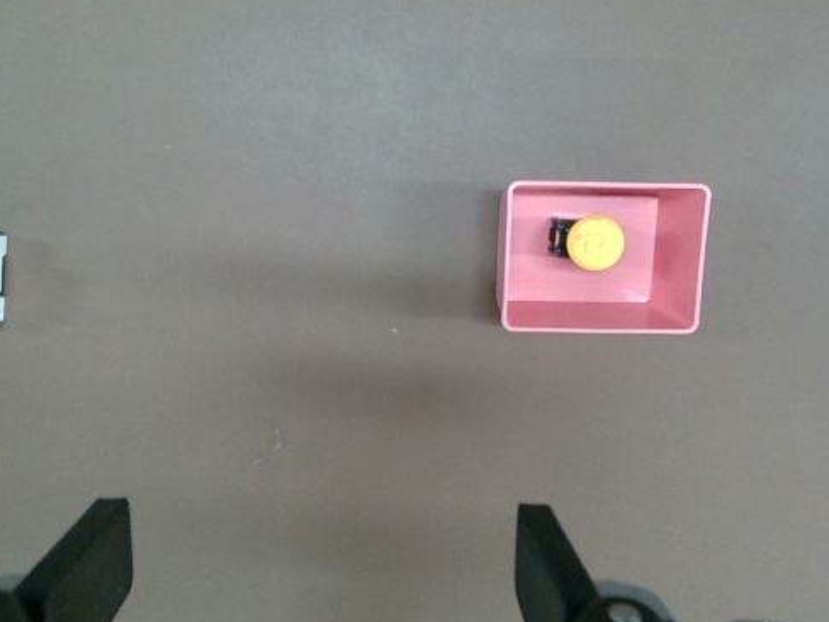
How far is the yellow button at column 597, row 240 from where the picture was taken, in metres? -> 0.457 metres
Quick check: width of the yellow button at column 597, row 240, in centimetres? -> 3.9 centimetres
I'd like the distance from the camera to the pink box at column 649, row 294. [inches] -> 21.4 inches
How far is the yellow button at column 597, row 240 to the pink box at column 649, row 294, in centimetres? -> 11.9 centimetres
